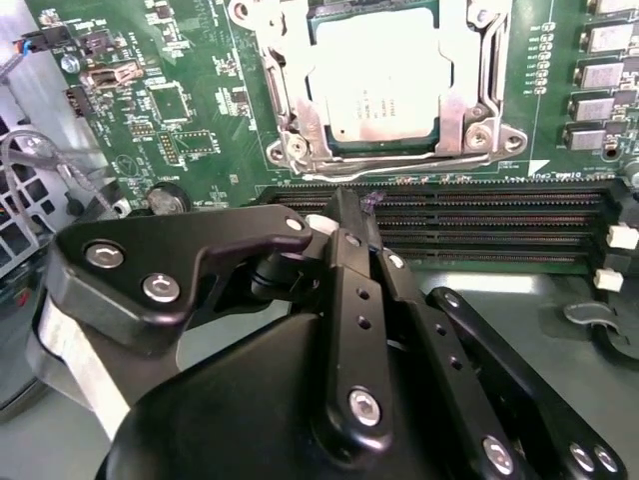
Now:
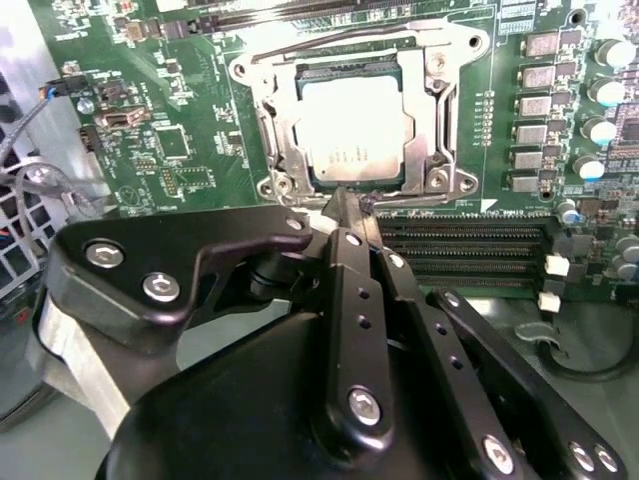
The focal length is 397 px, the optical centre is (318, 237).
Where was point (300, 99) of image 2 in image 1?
[313, 43]
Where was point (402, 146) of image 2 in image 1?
[437, 97]
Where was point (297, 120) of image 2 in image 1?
[310, 70]
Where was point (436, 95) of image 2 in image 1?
[481, 30]
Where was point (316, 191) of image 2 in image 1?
[333, 155]
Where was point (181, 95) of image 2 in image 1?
[175, 45]
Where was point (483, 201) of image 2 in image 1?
[532, 162]
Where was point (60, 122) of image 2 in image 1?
[46, 83]
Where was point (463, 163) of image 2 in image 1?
[511, 116]
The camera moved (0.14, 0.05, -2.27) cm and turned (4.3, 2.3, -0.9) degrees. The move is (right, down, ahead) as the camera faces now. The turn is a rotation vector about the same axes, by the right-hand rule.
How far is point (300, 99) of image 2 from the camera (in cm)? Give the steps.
Same point in image 1: (313, 43)
Lens distortion: small
With the camera's turn undone = (313, 43) rotated by (-4.3, -2.3, 0.9) degrees = (300, 78)
Disparity in y = 78 − 99 = -21 px
Pixels from centre = 78 − 237 = -159 px
Depth = (focal length × move down − pixels from centre × move ahead) / disparity = (397 × 0.05 − (-159) × (-2.27)) / (-21) = (19.85 − 360.93) / (-21) = -341.08 / (-21) = 16.2 cm
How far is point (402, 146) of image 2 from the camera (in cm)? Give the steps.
Same point in image 1: (437, 97)
Lens distortion: small
With the camera's turn undone = (437, 97) rotated by (-4.3, -2.3, 0.9) degrees = (419, 133)
Disparity in x = 419 − 402 = 17 px
Pixels from centre = 419 − 318 = 101 px
Depth = (focal length × move right − pixels from centre × move ahead) / disparity = (397 × 0.14 − 101 × (-2.27)) / 17 = (55.58 − (-229.27)) / 17 = 284.85 / 17 = 16.8 cm
